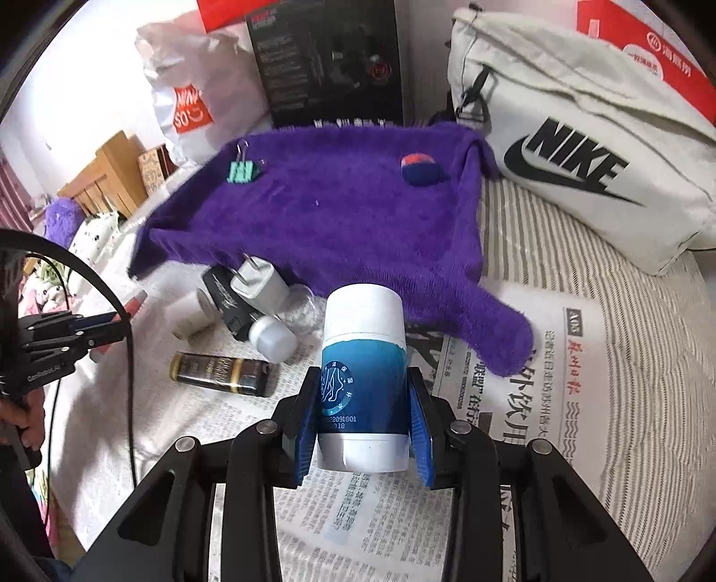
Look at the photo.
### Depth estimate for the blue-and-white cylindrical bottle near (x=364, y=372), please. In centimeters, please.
9.4 centimeters.

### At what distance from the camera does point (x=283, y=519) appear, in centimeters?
10.7 centimeters.

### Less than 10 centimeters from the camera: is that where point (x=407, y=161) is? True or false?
False.

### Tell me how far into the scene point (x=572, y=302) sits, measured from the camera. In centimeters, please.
15.0 centimeters.

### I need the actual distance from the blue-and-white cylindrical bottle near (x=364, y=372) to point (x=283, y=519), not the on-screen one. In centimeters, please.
9.9 centimeters.

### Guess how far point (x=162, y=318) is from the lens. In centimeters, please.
20.0 centimeters.

